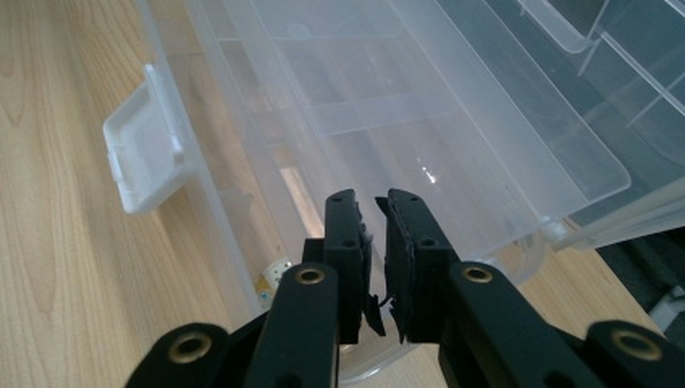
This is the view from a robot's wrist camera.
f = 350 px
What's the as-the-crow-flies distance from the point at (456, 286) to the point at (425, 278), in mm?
about 11 millimetres
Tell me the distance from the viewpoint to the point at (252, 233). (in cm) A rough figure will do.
about 27 centimetres
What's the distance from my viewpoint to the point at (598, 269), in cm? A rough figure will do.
about 38 centimetres
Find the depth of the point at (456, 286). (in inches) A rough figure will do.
about 3 inches
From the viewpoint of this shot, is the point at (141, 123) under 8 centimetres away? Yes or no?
no
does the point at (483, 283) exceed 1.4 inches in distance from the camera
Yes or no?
yes
